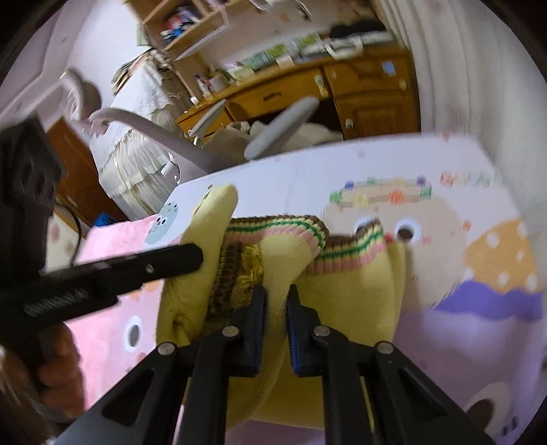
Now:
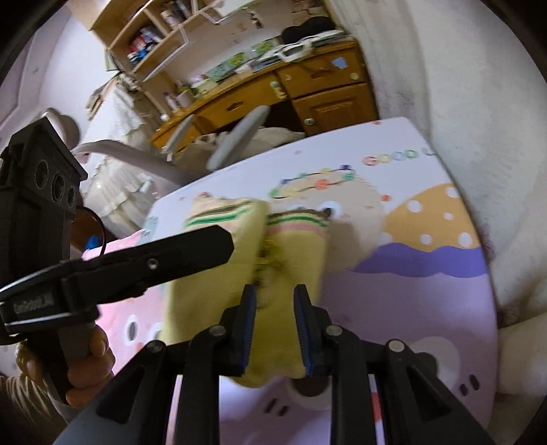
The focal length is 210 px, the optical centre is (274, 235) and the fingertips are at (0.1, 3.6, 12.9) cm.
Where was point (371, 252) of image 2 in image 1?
[452, 288]
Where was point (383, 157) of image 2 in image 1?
[460, 177]
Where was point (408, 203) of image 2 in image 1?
[487, 236]
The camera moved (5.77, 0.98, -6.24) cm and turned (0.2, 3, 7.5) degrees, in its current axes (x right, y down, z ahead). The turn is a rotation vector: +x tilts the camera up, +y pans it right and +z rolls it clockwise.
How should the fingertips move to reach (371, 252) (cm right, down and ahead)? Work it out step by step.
Same point in image 1: (452, 288)
Lens distortion: too large to triangulate
Estimated depth ≈ 20.2 cm
Right of the camera ≈ 10.1 cm
Down from the camera ≈ 1.8 cm
From the fingertips = (right, down, depth) - fingertips = (10.1, 1.8, 20.2) - (0.1, 3.6, 12.9) = (10.0, -1.8, 7.3) cm
If I closed now, would that point be between the fingertips? no
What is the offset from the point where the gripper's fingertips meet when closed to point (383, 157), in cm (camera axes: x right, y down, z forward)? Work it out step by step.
Same point in image 1: (460, 177)
Lens distortion: too large to triangulate
Estimated depth ≈ 25.5 cm
Right of the camera ≈ 15.6 cm
Down from the camera ≈ -11.1 cm
From the fingertips = (right, down, depth) - fingertips = (15.6, -11.1, 25.5) - (0.1, 3.6, 12.9) = (15.5, -14.7, 12.6) cm
If I closed now, would that point be between the fingertips? no
